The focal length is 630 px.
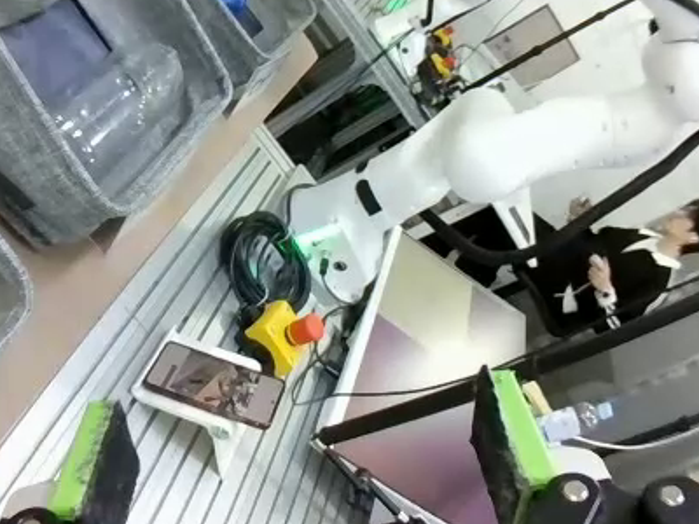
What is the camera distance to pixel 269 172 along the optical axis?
3.515 feet

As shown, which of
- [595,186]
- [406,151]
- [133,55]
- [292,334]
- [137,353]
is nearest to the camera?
[133,55]

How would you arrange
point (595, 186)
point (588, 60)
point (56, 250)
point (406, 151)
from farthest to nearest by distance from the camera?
point (595, 186) > point (588, 60) > point (406, 151) > point (56, 250)

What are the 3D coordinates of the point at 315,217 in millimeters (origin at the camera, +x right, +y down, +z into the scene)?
(-53, -70, 1002)

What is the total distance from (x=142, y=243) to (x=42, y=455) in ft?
0.75

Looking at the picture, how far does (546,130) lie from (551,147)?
0.081 feet

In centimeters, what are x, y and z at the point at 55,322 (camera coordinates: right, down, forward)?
(-22.8, 4.9, 45.6)

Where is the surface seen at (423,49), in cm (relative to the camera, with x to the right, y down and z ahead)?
(26.3, -71.3, 206.3)

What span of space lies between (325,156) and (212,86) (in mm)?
2024

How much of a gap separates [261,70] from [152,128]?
193 mm

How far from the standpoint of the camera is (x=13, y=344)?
41.5cm

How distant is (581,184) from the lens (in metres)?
3.80

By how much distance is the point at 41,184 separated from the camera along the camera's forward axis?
41.3cm

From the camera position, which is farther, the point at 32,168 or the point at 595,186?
the point at 595,186

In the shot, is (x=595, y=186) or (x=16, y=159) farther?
(x=595, y=186)

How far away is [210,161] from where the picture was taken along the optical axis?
708mm

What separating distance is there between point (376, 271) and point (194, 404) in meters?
0.54

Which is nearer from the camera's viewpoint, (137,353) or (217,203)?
(137,353)

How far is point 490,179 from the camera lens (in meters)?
0.87

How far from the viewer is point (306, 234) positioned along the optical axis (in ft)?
3.28

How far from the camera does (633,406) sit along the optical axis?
3.01m

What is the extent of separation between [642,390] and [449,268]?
7.448ft

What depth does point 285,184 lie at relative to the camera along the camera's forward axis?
109.2 cm
